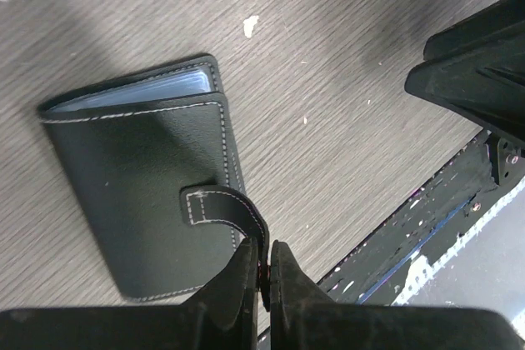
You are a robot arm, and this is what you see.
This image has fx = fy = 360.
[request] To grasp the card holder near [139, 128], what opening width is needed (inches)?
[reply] 3.1
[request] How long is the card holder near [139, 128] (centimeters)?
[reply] 11.7
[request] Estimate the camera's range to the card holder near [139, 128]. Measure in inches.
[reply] 6.1
